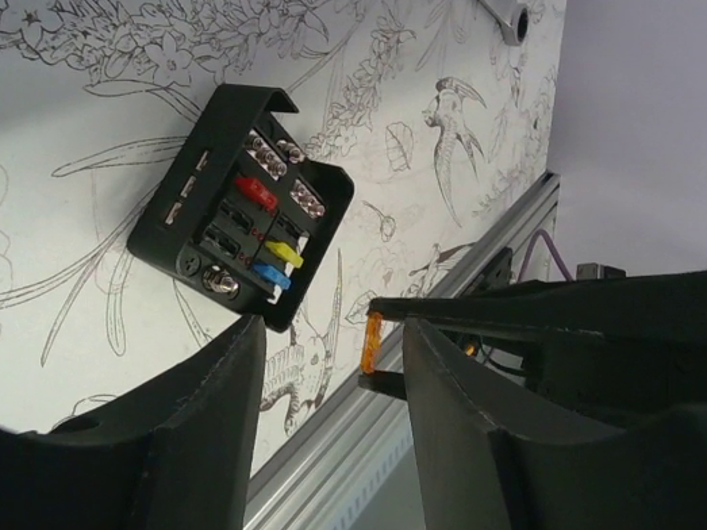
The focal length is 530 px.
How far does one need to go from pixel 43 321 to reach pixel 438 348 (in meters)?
0.16

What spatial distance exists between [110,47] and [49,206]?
61mm

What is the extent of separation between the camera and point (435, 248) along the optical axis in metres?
0.48

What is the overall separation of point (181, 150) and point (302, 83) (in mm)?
85

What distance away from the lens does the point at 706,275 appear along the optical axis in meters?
0.14

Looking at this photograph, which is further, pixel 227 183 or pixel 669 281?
pixel 227 183

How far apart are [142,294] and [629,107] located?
651 millimetres

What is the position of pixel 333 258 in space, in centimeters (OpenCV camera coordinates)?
(-1.3, -0.4, 34.5)

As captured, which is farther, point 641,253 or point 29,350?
point 641,253

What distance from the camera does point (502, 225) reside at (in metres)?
0.62

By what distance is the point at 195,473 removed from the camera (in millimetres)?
76

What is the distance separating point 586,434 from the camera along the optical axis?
0.07 metres

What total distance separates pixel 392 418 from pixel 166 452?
44.0 cm

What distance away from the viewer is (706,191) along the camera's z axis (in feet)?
2.21

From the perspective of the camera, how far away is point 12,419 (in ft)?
0.64

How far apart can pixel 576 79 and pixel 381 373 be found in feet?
2.08

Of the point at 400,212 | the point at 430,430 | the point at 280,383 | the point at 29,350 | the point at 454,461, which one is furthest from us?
the point at 400,212

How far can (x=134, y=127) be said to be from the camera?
0.669ft

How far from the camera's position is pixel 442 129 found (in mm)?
427

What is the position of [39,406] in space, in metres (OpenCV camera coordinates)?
(-0.122, 0.055, 0.201)

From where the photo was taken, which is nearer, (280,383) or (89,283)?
(89,283)

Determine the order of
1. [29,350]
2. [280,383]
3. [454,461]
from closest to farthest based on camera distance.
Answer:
[454,461]
[29,350]
[280,383]

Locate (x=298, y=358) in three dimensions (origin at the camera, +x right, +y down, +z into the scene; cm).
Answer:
(-3.6, 6.1, 34.2)
